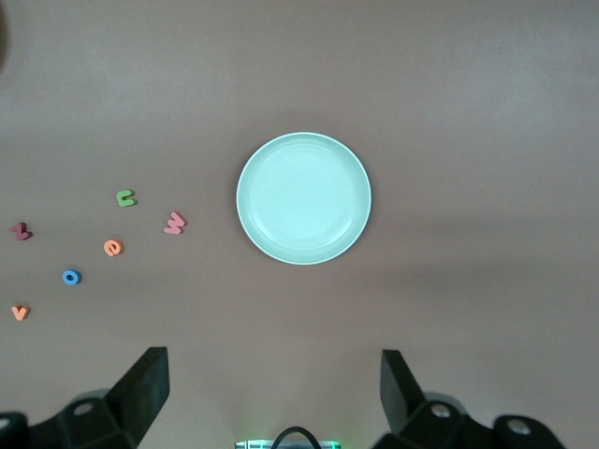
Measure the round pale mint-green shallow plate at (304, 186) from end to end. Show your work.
True span ≈ 19.8 cm
Endpoints: (237, 198), (371, 198)
Span in pixels = 371 - 237 = 134 px
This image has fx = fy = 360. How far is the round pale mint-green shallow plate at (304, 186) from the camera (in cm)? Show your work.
Distance = focal length × true span / span in pixels = 360 × 19.8 / 134 = 53.2 cm
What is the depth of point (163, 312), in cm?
60.7
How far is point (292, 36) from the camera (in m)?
0.51
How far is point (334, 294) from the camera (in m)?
0.60
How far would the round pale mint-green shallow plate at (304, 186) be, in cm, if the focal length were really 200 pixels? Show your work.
Distance = focal length × true span / span in pixels = 200 × 19.8 / 134 = 29.6 cm
